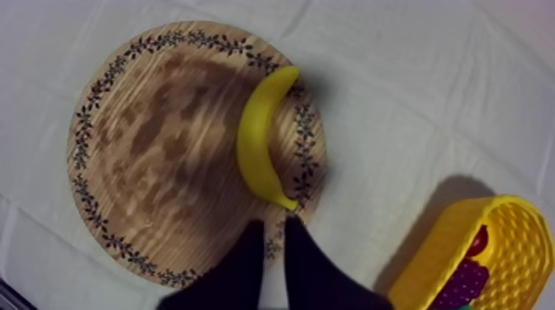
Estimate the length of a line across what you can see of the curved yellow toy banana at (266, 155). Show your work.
Physical size: about 12.8 cm
Edge pixels: (266, 200), (267, 76)
Size in the image = sqrt((267 - 266)^2 + (200 - 76)^2) = 124 px
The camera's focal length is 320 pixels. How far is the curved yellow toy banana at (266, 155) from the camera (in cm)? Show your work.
Distance from the camera = focal length * physical size / size in the image = 320 * 12.8 / 124 = 33.0 cm
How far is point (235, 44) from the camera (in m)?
0.338
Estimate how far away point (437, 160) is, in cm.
36.7
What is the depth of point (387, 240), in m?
0.361
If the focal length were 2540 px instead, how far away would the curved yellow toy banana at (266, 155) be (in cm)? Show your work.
Distance from the camera = focal length * physical size / size in the image = 2540 * 12.8 / 124 = 262.2 cm
